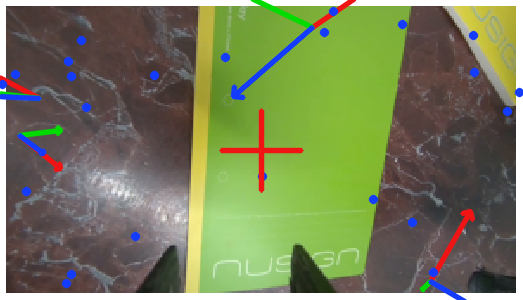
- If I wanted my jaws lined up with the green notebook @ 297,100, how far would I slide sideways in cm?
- Right by 4.4 centimeters.
